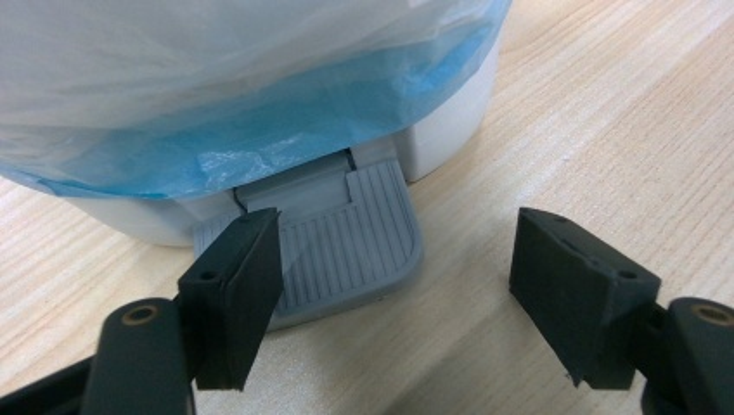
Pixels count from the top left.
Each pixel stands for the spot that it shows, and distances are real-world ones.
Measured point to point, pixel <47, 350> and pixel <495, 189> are six inches apart.
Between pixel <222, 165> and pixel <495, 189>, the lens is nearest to pixel <222, 165>.
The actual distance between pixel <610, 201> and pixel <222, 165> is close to five inches.
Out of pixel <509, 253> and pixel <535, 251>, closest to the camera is pixel <535, 251>.
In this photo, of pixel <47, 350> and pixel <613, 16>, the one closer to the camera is pixel <47, 350>.
